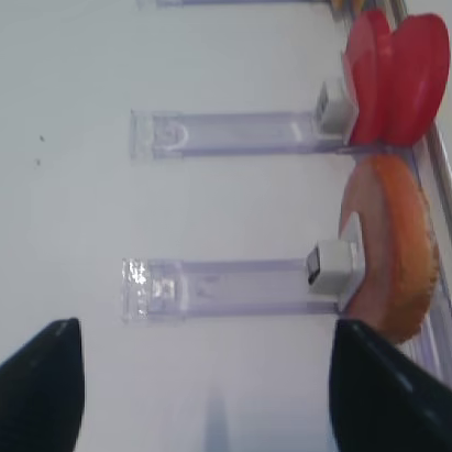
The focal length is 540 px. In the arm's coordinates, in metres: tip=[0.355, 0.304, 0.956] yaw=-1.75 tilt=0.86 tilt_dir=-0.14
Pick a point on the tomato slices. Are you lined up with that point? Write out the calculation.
Tomato slices: at (396, 75)
Going straight down, the gripper lands at: (217, 430)
Gap right in the picture: about 0.106 m
Gap up in the picture: about 0.179 m
Picture right, in the arm's axes = (cos(yaw), sin(yaw)) = (cos(-1.75), sin(-1.75)) = (-0.178, -0.984)
Picture up, in the arm's axes = (-sin(yaw), cos(yaw)) = (0.984, -0.178)
Move = gap right * picture right + gap up * picture up = 0.106 * (-0.178, -0.984) + 0.179 * (0.984, -0.178) = (0.157, -0.136) m
Goal = tip + move = (0.355, 0.304) + (0.157, -0.136) = (0.512, 0.168) m
Length of the move = sqrt(0.157^2 + (-0.136)^2) = 0.208 m
Lined up (within 0.02 m)? 0.208 >= 0.02, so no
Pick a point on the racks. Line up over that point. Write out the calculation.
Racks: at (218, 287)
Going straight down, the gripper lands at: (217, 430)
Gap right in the picture: about 0.002 m
Gap up in the picture: about 0.078 m
Picture right, in the arm's axes = (cos(yaw), sin(yaw)) = (cos(-1.75), sin(-1.75)) = (-0.178, -0.984)
Picture up, in the arm's axes = (-sin(yaw), cos(yaw)) = (0.984, -0.178)
Move = gap right * picture right + gap up * picture up = 0.002 * (-0.178, -0.984) + 0.078 * (0.984, -0.178) = (0.076, -0.016) m
Goal = tip + move = (0.355, 0.304) + (0.076, -0.016) = (0.431, 0.288) m
Length of the move = sqrt(0.076^2 + (-0.016)^2) = 0.078 m
Already lined up (within 0.02 m)? 0.078 >= 0.02, so no
